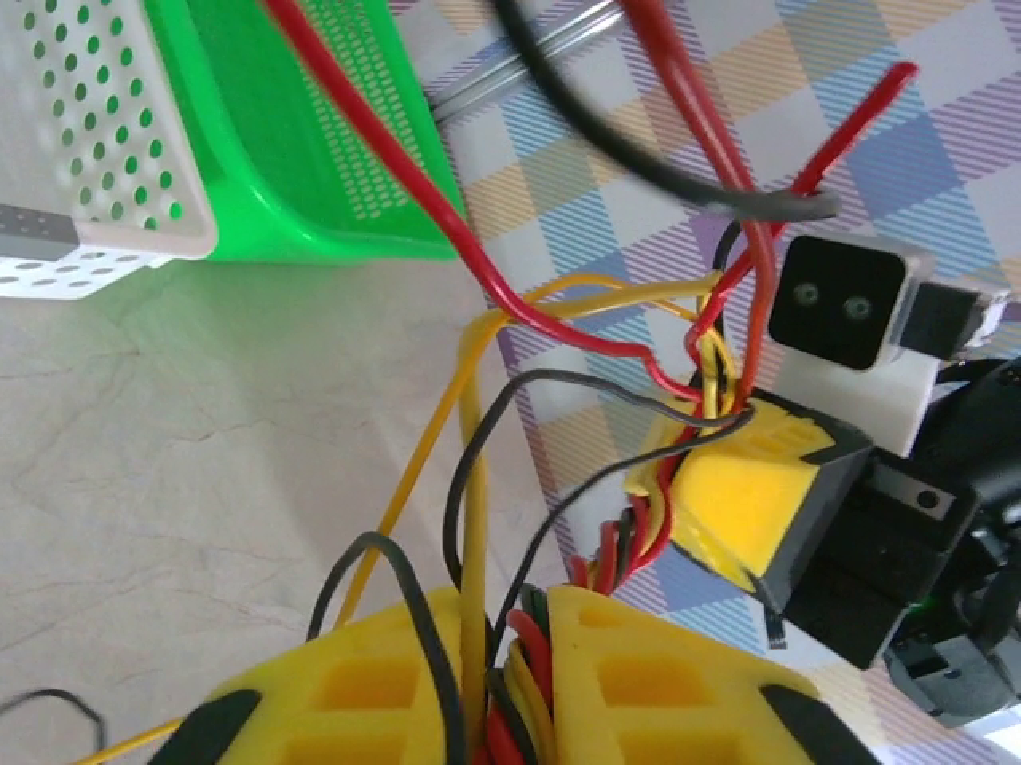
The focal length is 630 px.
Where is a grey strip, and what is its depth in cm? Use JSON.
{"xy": [34, 235], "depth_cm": 19.5}
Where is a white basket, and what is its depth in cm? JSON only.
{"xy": [104, 200], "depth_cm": 28.3}
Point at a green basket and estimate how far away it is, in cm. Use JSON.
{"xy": [299, 192], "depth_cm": 47.5}
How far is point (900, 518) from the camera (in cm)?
19.6
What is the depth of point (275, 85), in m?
0.497
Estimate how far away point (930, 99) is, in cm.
65.8
